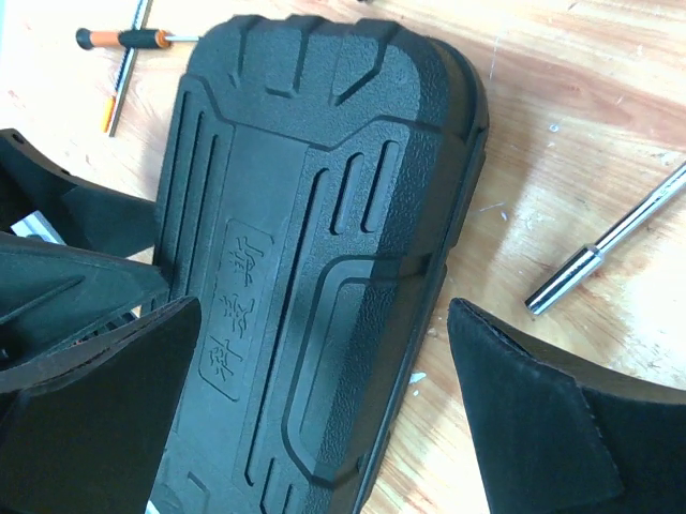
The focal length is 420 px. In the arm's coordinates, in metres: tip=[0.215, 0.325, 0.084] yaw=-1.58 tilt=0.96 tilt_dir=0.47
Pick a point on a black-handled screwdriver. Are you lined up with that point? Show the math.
Black-handled screwdriver: pixel (144, 38)
Where the gripper would land if it went straight down: (327, 307)
Error right in the picture ≈ -0.197 m
Error up in the picture ≈ 0.167 m
Picture right, in the arm's axes = (cos(yaw), sin(yaw)) = (cos(-1.58), sin(-1.58)) = (-0.009, -1.000)
Picture up, in the arm's axes = (-sin(yaw), cos(yaw)) = (1.000, -0.009)
Move = error right · picture right + error up · picture up = -0.197 · (-0.009, -1.000) + 0.167 · (1.000, -0.009) = (0.169, 0.195) m
New position = tip + move = (0.215, 0.325) + (0.169, 0.195) = (0.384, 0.520) m
Length of the move = √(0.169² + 0.195²) = 0.258 m
Lined up (within 0.02 m)? 0.258 ≥ 0.02, so no
